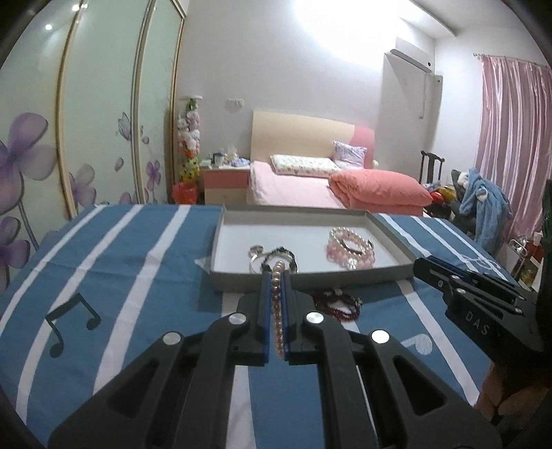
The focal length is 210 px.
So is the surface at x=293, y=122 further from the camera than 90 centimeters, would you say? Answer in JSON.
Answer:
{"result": true}
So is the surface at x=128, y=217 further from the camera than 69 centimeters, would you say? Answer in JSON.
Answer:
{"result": false}
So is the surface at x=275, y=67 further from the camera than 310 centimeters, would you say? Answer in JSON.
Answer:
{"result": false}
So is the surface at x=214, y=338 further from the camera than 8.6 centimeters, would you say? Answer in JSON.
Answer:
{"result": false}
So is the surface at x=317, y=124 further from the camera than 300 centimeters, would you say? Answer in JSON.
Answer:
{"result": false}
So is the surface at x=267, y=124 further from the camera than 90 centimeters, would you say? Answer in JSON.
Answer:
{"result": true}
